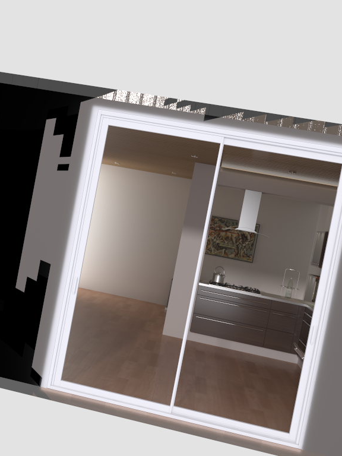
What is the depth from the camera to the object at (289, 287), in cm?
816.5
